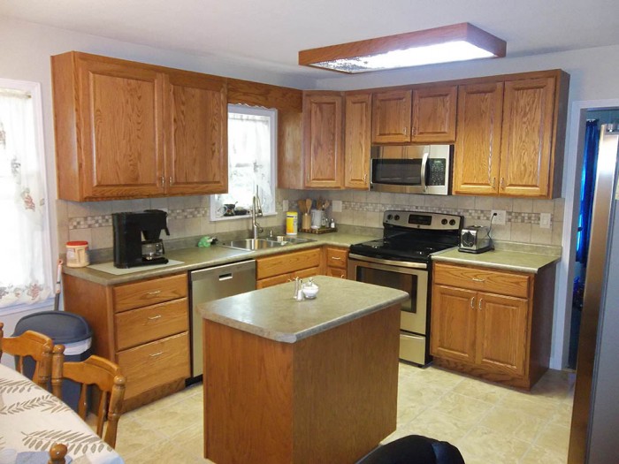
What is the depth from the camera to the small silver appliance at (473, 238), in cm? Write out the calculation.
Edges: (458, 244), (493, 245)
True size across the view ≈ 27.2 cm
Size in pixels = √((493 - 458)² + (245 - 244)²) = 35 px
Focal length ≈ 520 px
Distance from the camera = focal length · true size / size in pixels = 520 · 27.2 / 35 = 404.1 cm
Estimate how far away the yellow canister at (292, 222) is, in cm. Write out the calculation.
Edges: (292, 211), (292, 235)
True size across the view ≈ 23.2 cm
Size in pixels = 235 - 211 = 24 px
Distance from the camera = focal length · true size / size in pixels = 520 · 23.2 / 24 = 502.7 cm
